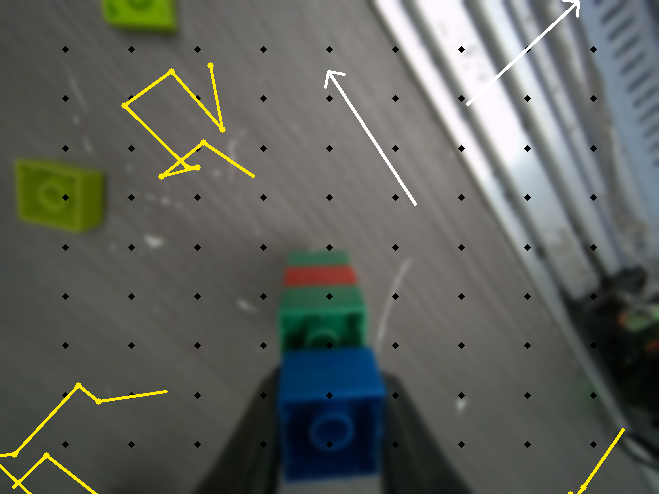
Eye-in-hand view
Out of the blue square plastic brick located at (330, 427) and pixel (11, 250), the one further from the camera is pixel (11, 250).
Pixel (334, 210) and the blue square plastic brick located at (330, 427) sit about 127 mm from each other.
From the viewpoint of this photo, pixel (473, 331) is 228 mm away.
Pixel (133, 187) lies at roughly 174 mm from the camera.
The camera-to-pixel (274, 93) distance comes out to 164 mm.
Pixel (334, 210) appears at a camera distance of 189 mm.
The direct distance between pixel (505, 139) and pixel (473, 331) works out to 138 mm.
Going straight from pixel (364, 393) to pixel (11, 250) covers 246 mm.
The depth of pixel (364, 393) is 81 mm.
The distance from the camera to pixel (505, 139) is 182 mm.
